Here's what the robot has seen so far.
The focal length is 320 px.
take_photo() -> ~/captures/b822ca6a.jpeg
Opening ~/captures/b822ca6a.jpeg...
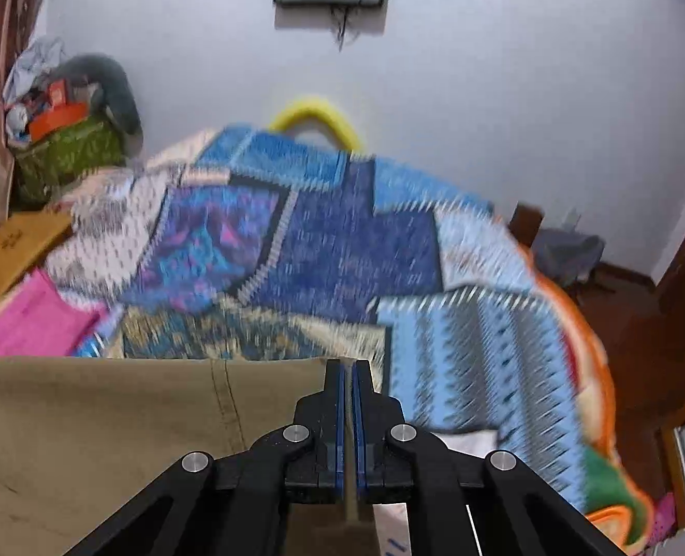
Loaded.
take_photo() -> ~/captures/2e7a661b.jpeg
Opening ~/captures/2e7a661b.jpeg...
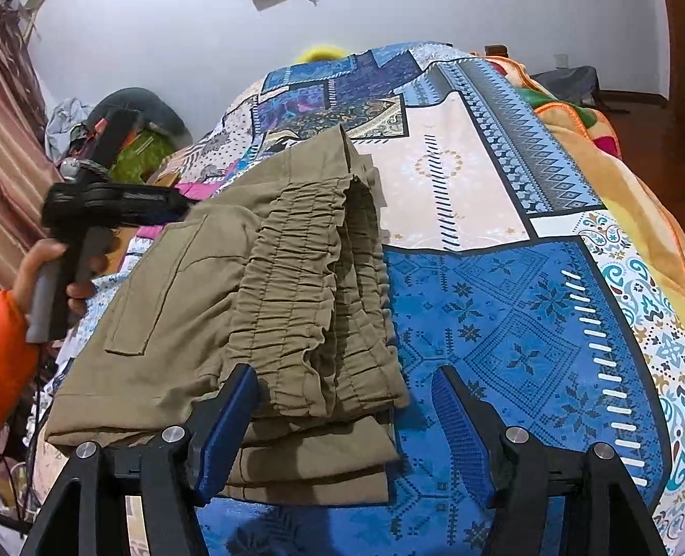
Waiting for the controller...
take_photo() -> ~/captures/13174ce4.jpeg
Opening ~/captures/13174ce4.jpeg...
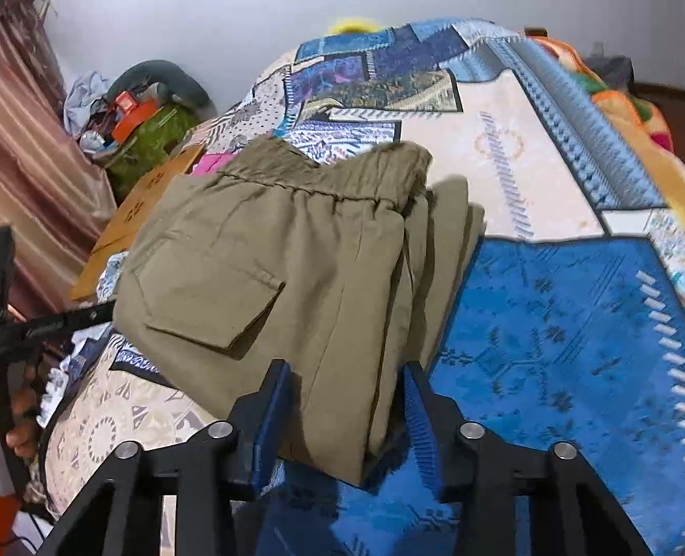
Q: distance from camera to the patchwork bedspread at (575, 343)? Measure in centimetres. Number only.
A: 13.5
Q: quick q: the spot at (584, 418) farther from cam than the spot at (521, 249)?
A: No.
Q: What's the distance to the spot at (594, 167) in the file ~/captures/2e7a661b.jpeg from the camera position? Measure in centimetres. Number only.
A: 23.6
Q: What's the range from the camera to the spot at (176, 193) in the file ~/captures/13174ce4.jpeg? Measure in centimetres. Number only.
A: 21.1
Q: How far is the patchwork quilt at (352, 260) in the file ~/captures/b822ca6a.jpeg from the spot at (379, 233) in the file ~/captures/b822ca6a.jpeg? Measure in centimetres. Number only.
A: 5.7
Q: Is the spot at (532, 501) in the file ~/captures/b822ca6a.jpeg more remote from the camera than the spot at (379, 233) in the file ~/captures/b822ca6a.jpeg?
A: No.
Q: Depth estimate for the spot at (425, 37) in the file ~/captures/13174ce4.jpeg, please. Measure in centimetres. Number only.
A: 52.4
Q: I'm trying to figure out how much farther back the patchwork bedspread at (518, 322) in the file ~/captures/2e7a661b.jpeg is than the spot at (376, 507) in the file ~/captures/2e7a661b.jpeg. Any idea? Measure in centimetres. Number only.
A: 6.3
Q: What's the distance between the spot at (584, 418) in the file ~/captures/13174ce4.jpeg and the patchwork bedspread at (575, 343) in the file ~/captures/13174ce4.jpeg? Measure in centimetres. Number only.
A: 4.2
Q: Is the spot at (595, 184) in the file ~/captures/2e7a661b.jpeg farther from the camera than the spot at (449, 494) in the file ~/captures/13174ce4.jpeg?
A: Yes.
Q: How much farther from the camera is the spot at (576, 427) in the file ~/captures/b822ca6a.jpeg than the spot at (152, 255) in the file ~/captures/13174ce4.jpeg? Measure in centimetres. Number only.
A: 2.8
